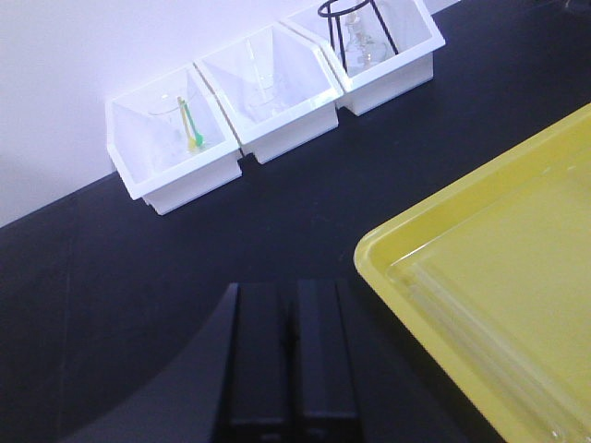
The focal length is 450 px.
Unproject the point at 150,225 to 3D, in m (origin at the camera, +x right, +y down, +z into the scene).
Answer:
(-0.188, 0.031, 0.633)

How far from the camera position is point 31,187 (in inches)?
30.22

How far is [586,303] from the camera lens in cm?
34.5

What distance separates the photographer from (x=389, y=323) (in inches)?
15.26

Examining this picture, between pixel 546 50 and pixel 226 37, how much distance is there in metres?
0.478

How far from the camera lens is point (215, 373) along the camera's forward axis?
0.258 feet

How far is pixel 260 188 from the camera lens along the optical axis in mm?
609

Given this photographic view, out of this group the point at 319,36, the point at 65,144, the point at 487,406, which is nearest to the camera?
the point at 487,406

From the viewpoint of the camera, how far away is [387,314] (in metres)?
0.395

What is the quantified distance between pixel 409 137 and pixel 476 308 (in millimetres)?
271

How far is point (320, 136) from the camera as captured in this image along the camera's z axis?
0.659 m

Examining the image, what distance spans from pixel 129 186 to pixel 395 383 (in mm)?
558

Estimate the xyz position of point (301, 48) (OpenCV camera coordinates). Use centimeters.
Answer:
(2.4, -22.5, 65.9)

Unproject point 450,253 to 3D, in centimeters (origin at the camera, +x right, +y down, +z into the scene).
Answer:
(15.2, 4.6, 42.1)

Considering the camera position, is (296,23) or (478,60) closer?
(478,60)

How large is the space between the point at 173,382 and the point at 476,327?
1.103 ft

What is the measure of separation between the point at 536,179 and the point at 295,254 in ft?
0.829

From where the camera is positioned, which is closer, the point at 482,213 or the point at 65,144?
the point at 482,213

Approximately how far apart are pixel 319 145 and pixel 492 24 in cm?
36.9

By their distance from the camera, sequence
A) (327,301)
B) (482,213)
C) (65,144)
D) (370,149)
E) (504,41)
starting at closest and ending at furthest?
(327,301), (482,213), (370,149), (504,41), (65,144)

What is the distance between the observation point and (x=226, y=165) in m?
0.626

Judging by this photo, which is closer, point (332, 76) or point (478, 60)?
point (332, 76)

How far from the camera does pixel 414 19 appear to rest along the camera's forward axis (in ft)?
2.132
